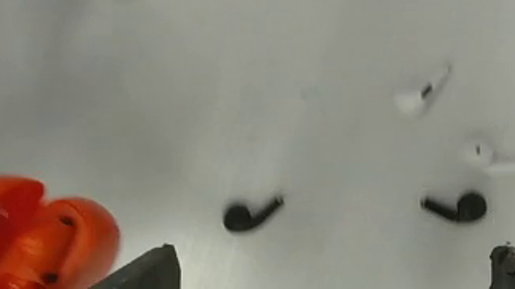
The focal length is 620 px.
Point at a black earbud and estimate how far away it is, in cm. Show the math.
Location: (471, 210)
Edges: (432, 212), (487, 204)
Size in pixels = √((487 − 432)² + (212 − 204)²) = 56 px
Actual size ≈ 2.8 cm
Depth = focal length × actual size ÷ size in pixels = 620 × 2.8 ÷ 56 = 31.0 cm
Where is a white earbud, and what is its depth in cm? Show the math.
Location: (414, 100)
Edges: (400, 109), (445, 81)
Size in pixels = √((445 − 400)² + (109 − 81)²) = 53 px
Actual size ≈ 2.8 cm
Depth = focal length × actual size ÷ size in pixels = 620 × 2.8 ÷ 53 = 32.8 cm
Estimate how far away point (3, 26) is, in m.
0.339
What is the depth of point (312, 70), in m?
0.325
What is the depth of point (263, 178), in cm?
32.5
